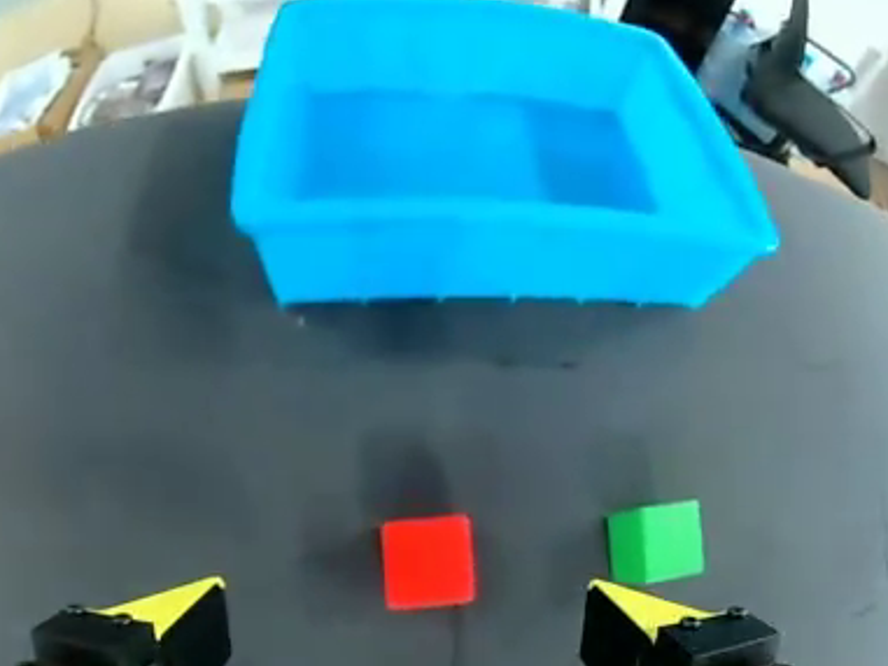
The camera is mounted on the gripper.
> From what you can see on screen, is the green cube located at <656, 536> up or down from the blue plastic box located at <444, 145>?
down
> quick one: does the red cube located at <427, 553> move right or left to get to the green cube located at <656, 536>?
right
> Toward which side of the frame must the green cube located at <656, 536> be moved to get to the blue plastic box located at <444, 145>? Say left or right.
left
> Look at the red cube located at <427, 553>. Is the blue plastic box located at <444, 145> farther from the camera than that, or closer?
farther
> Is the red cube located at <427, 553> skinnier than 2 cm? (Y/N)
N
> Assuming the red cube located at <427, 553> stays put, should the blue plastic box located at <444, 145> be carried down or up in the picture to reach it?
down
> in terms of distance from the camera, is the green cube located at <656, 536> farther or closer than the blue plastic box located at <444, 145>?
closer
